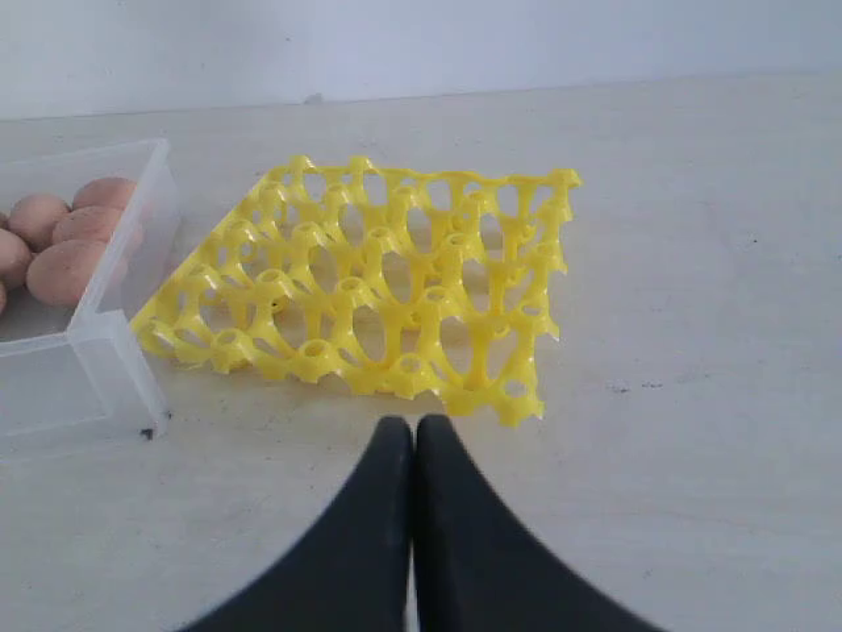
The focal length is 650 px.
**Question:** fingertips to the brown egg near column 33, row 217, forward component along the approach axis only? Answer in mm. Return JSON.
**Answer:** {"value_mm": 354}

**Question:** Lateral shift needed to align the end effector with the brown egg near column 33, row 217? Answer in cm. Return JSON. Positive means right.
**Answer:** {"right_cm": -26.8}

